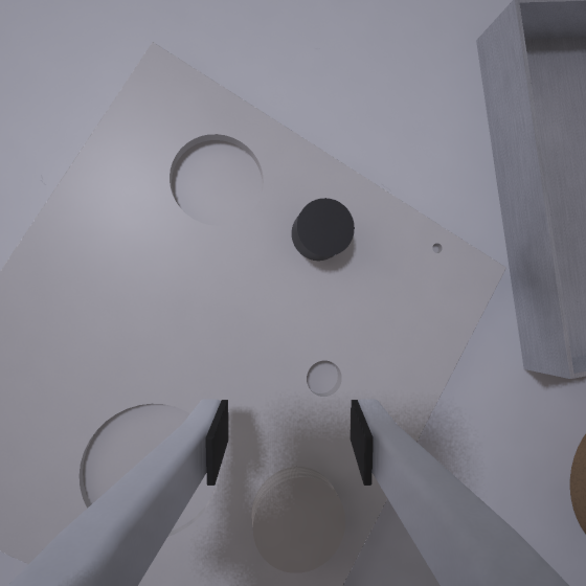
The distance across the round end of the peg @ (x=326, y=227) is 0.9 inches.
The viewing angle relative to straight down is 9°.
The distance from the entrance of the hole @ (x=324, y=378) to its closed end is 0.3 inches.
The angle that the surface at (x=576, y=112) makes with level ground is 0°.
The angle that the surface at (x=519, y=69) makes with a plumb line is 2°.
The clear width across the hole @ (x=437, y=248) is 0.2 inches.
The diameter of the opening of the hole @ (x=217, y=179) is 1.5 inches.
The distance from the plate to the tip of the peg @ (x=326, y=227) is 0.6 inches.
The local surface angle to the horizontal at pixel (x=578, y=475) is 85°.
